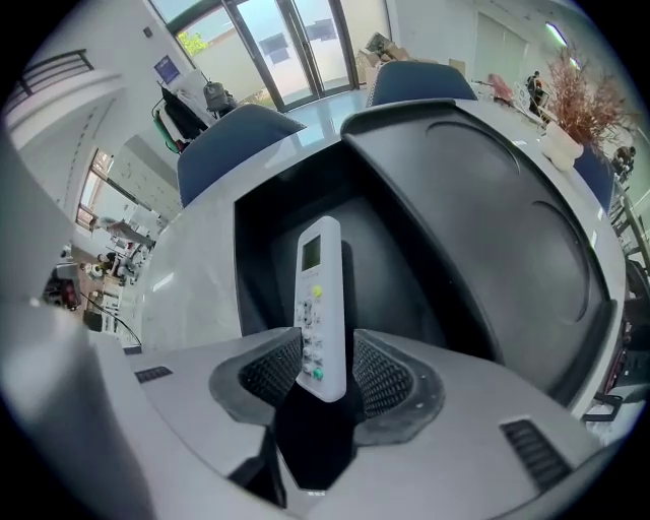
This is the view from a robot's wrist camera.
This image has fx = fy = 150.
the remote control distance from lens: 4.4in
